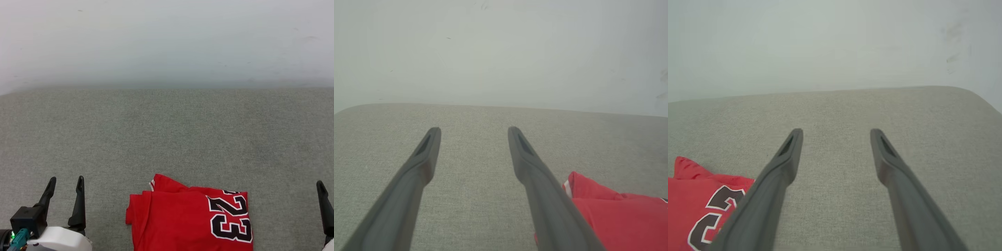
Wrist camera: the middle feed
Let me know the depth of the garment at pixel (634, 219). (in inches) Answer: 7.9
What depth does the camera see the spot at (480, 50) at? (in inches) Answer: 22.0
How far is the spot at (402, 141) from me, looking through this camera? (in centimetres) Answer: 30.4
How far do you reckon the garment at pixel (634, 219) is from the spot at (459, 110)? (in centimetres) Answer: 38.8
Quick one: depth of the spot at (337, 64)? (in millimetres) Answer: 520
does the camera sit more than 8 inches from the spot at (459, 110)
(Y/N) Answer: Y
